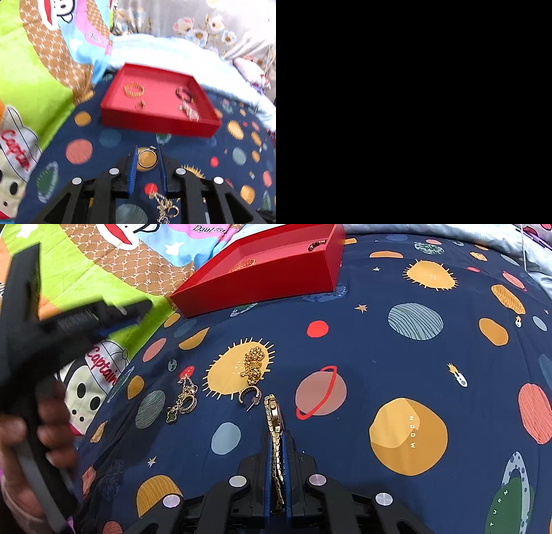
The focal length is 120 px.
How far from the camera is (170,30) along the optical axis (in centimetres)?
94.5

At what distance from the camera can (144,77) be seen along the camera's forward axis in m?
0.413

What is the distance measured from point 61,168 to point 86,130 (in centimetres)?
9.1

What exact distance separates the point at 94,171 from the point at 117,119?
0.331 feet

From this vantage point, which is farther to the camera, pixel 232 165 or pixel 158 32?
pixel 158 32

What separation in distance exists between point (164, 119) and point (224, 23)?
1.225m

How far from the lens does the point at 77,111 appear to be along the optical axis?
26.1cm

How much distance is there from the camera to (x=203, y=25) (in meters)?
0.809

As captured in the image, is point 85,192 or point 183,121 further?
point 183,121

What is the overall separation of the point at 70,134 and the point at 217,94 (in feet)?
1.712

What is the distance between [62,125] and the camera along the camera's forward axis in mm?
223

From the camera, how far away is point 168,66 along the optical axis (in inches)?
18.38

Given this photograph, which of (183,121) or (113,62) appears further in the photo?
(113,62)

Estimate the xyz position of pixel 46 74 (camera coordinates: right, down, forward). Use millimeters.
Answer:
(-199, -82, 206)

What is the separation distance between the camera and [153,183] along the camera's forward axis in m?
0.165

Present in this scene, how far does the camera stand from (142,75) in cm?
41.0

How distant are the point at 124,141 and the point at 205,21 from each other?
3.954ft

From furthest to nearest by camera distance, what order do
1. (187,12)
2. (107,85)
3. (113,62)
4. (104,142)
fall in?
(187,12), (113,62), (107,85), (104,142)

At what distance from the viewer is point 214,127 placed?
0.719 ft

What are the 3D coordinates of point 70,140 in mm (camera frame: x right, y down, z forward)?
(-126, 51, 201)

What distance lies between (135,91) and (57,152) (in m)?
0.249

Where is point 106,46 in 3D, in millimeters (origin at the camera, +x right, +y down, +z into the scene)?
(-136, -274, 457)

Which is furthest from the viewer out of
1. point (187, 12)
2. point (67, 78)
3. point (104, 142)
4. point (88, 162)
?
point (187, 12)
